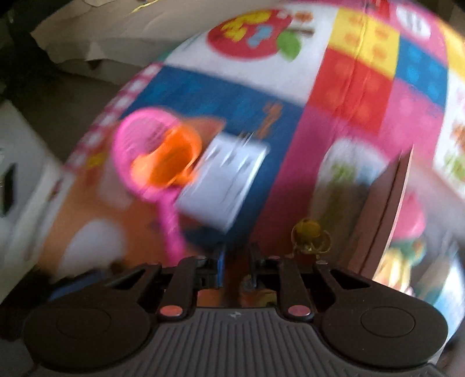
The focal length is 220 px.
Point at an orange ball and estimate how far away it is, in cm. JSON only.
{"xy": [171, 162], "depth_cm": 17.2}
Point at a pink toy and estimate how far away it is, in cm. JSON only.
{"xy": [412, 217], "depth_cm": 14.1}
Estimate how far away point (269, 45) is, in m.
0.223
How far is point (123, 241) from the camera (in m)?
0.174
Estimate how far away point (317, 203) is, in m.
0.185
